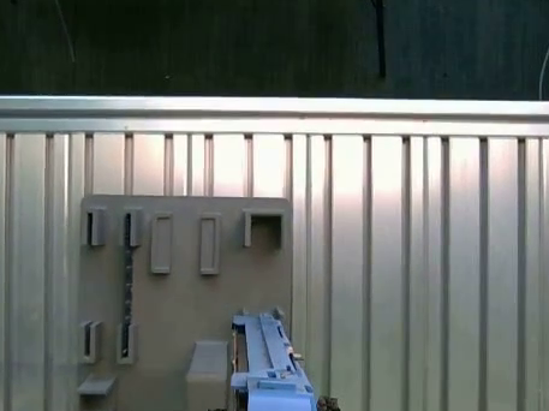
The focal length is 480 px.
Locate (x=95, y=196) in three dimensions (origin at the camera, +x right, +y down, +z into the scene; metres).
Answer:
(-0.174, -0.009, 0.450)

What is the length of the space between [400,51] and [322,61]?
21.8cm

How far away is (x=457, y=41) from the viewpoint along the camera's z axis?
1367 mm

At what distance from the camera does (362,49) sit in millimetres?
1338

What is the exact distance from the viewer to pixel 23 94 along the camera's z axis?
4.146ft

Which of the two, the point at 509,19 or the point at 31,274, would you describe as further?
the point at 509,19

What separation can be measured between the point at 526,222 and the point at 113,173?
41.7 centimetres

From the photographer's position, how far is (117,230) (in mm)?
448

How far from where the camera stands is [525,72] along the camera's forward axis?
1.38 m

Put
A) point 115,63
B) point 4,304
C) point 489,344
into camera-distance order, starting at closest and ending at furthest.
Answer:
point 4,304, point 489,344, point 115,63

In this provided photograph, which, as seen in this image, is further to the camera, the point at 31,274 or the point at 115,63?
the point at 115,63

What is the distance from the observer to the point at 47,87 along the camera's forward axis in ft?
4.16

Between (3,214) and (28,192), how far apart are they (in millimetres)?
33

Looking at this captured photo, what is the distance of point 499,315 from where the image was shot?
1.602 feet

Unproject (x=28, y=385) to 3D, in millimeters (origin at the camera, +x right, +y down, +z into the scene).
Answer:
(-244, 178, 443)

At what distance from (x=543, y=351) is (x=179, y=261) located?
1.240 feet

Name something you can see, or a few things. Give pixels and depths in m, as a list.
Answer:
- disk (270, 388): 0.141 m
- grey holder block (181, 299): 0.452 m

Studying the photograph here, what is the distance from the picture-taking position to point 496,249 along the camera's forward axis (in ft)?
1.61
